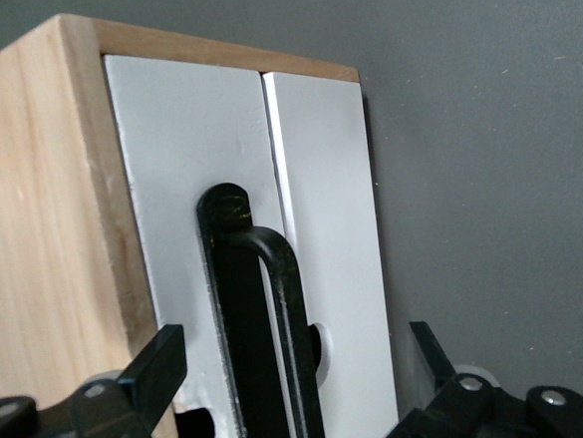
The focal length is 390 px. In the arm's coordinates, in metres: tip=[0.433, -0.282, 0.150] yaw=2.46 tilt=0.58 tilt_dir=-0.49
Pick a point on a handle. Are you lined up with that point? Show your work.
Handle: at (284, 329)
Going straight down, the gripper lands at: (297, 348)
Gap right in the image ≈ -0.002 m
Gap up in the image ≈ 0.011 m
Image right, in the arm's axes = (cos(yaw), sin(yaw)) = (cos(2.46), sin(2.46)) = (-0.777, 0.630)
Image up, in the arm's axes = (-sin(yaw), cos(yaw)) = (-0.630, -0.777)
Move = gap right × image right + gap up × image up = -0.002 × (-0.777, 0.630) + 0.011 × (-0.630, -0.777) = (-0.005, -0.010) m
Goal = tip + move = (0.433, -0.282) + (-0.005, -0.010) = (0.428, -0.292) m
Length of the move = √((-0.005)² + (-0.010)²) = 0.011 m
Lined up (within 0.02 m)? 0.011 < 0.02, so yes
